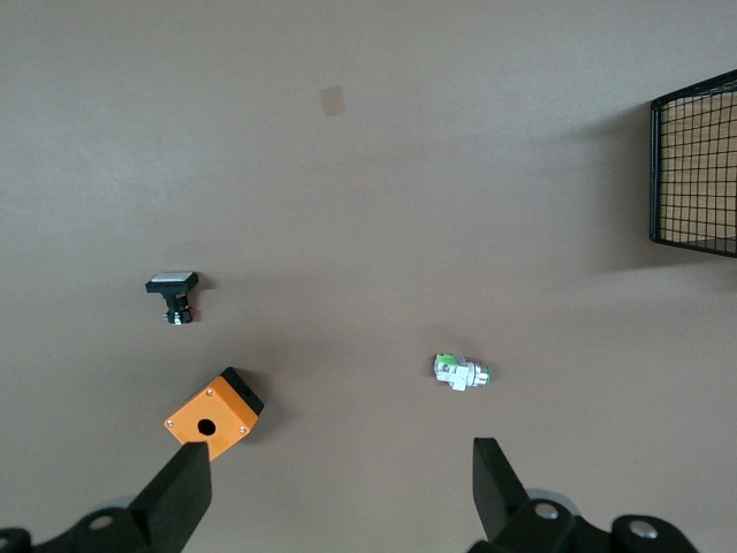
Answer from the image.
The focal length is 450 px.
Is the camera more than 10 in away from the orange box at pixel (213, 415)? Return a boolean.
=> true
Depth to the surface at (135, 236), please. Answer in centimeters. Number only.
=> 53.8
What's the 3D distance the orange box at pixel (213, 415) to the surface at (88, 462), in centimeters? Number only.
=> 24.9
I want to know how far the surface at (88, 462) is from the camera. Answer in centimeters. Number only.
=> 60.8
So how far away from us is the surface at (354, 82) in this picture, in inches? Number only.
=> 19.3
